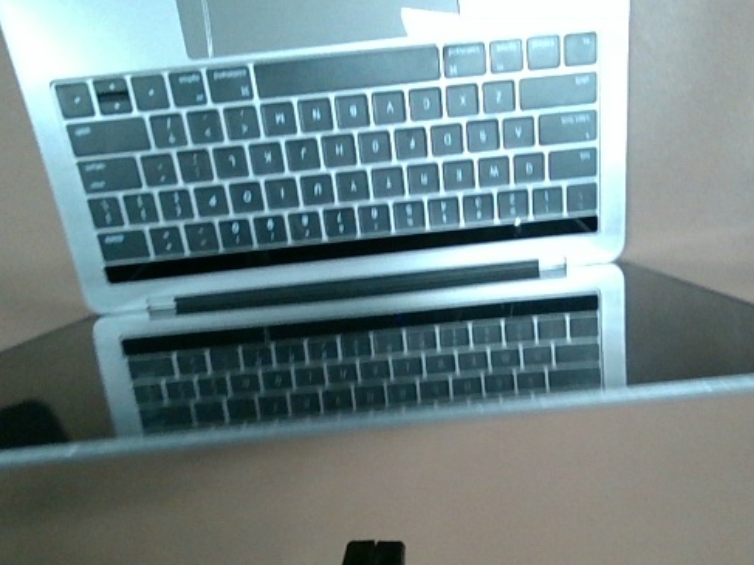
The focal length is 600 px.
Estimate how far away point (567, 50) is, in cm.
29.8
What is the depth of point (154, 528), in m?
0.39
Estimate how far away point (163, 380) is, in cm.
25.3
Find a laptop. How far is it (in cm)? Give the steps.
Pixel: (335, 184)
Opposite edges: (58, 202), (624, 202)
Apparent size = 624 − 58 = 566 px
Real size ≈ 30.3 cm
Distance = focal length × real size / apparent size = 600 × 30.3 / 566 = 32.1 cm
